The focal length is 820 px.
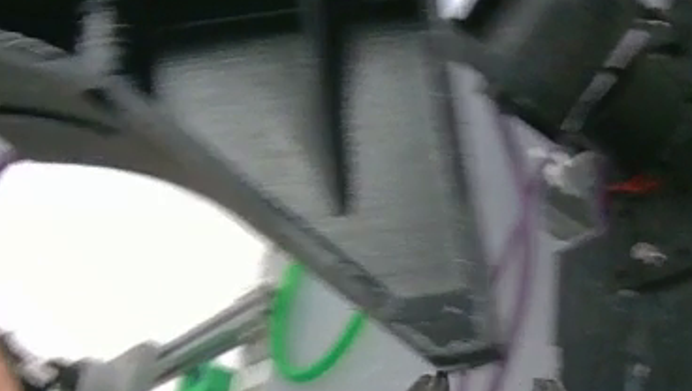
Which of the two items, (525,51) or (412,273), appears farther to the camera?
(525,51)

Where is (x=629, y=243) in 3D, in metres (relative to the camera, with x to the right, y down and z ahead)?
(0.160, 0.026, 0.444)

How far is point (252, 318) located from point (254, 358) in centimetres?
4.0

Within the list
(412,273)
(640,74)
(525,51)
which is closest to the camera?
(412,273)

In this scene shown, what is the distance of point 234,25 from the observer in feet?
0.538

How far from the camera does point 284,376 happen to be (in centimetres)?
74.5

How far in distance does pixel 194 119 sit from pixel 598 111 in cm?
30.6

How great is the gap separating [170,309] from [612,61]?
0.968m

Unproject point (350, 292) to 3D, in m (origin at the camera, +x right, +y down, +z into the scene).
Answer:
(0.001, 0.017, 0.142)

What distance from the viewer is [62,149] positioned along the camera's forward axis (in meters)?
0.192

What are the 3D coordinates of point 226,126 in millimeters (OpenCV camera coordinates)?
(-20, -12, 155)

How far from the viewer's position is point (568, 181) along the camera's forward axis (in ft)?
1.695

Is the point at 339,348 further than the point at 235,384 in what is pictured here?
No

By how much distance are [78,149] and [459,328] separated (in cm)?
9.7

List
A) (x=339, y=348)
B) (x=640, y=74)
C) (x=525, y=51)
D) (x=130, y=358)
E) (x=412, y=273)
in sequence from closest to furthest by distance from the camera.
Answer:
1. (x=412, y=273)
2. (x=525, y=51)
3. (x=640, y=74)
4. (x=339, y=348)
5. (x=130, y=358)

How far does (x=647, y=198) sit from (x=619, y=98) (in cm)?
6.6

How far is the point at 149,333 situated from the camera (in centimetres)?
122.9

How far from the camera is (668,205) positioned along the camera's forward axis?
429 mm

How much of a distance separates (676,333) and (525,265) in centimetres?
14.2

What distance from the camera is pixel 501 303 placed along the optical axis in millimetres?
524

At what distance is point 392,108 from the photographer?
0.153 metres

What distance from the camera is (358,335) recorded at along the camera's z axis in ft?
2.198
